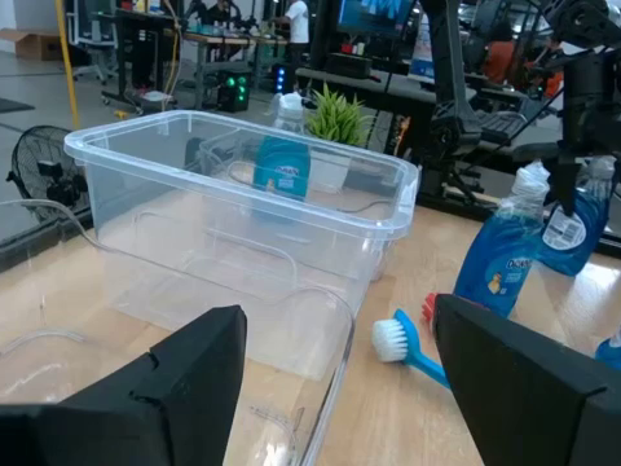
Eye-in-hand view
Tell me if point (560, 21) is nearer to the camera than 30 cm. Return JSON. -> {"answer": false}
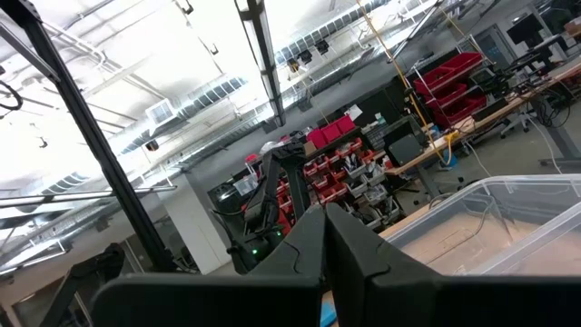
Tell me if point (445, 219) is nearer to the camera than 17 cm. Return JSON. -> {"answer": false}
